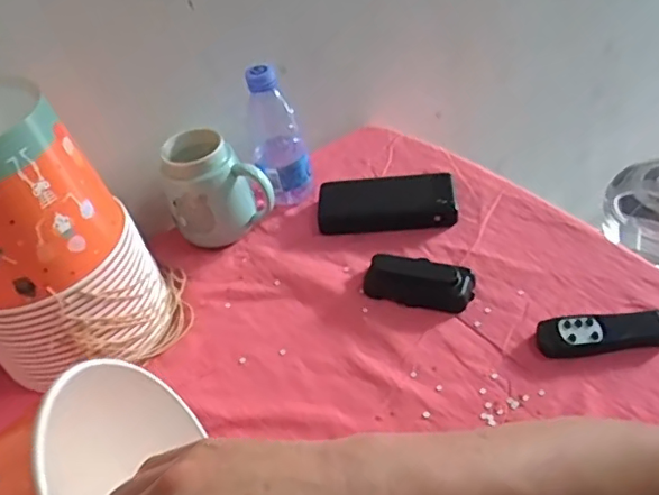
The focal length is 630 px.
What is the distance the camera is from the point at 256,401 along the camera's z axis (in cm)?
56.6

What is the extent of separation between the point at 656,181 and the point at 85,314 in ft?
3.956

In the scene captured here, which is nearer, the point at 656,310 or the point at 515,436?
the point at 515,436

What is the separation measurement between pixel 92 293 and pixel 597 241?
494 mm

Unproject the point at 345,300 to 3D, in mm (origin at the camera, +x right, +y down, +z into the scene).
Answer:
(16, 54, 640)

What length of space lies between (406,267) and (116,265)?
0.276 m

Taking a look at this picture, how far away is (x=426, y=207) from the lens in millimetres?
699

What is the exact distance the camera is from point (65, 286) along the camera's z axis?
54.3cm

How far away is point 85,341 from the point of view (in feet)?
1.862

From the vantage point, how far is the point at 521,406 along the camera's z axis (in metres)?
0.520

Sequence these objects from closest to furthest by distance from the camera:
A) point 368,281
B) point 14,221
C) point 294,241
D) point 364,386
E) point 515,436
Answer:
1. point 515,436
2. point 14,221
3. point 364,386
4. point 368,281
5. point 294,241

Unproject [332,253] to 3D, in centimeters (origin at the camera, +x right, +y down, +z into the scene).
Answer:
(0.4, 0.6, 68.3)

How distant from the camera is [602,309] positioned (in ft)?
1.914

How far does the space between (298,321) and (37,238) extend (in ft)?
0.797

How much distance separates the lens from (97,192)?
22.35 inches

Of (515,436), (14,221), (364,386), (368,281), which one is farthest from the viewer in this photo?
(368,281)

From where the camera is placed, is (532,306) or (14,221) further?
(532,306)

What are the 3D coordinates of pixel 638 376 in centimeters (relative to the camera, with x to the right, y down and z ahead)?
(26.6, 11.1, 52.6)

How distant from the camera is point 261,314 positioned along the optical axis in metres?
0.644

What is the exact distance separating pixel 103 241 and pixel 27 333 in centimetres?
10.1

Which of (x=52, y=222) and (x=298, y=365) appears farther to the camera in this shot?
(x=298, y=365)

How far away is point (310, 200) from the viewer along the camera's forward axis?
0.763 metres

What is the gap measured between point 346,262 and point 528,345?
20.8 cm
